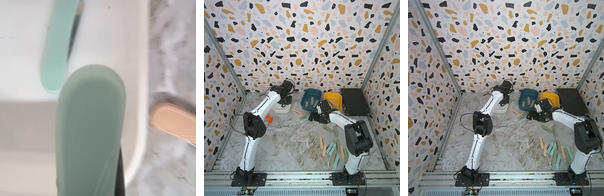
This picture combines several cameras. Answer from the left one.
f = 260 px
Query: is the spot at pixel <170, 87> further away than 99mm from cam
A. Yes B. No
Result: A
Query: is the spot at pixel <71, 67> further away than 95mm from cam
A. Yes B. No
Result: A
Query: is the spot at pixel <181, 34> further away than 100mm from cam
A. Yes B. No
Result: A
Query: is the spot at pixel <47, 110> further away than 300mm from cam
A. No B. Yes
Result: A
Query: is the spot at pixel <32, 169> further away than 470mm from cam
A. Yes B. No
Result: B
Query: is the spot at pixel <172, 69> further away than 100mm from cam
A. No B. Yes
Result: B
